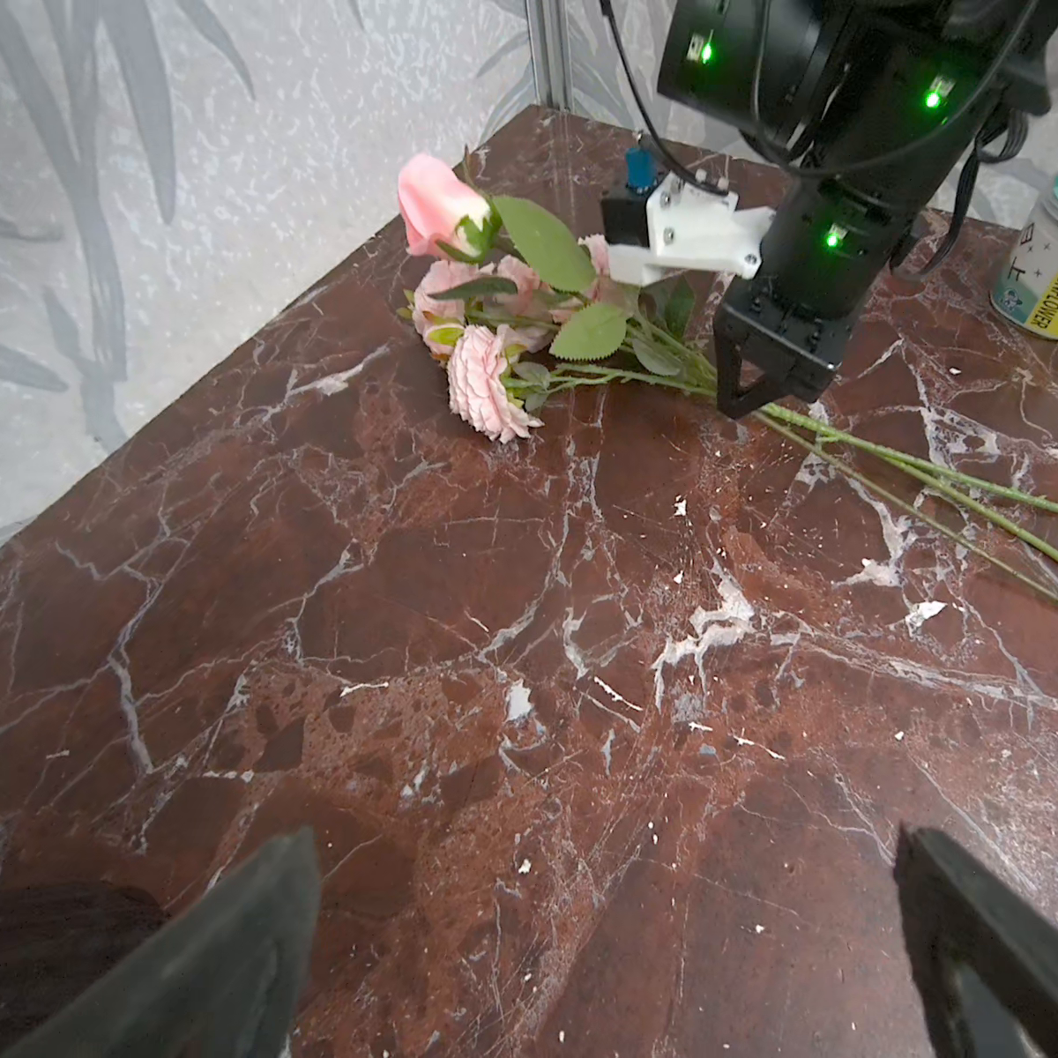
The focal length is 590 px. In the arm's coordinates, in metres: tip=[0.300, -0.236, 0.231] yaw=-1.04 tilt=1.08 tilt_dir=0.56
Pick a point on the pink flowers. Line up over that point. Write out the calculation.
Pink flowers: at (493, 398)
Going straight down, the gripper lands at: (634, 931)
Gap right in the picture ≈ -0.083 m
Gap up in the picture ≈ 0.277 m
Picture right, in the arm's axes = (cos(yaw), sin(yaw)) = (cos(-1.04), sin(-1.04)) = (0.506, -0.862)
Picture up, in the arm's axes = (-sin(yaw), cos(yaw)) = (0.862, 0.506)
Move = gap right × picture right + gap up × picture up = -0.083 × (0.506, -0.862) + 0.277 × (0.862, 0.506) = (0.197, 0.212) m
New position = tip + move = (0.300, -0.236) + (0.197, 0.212) = (0.497, -0.024) m
Length of the move = √(0.197² + 0.212²) = 0.289 m
Lined up before moving (within 0.02 m)? 0.289 ≥ 0.02, so no
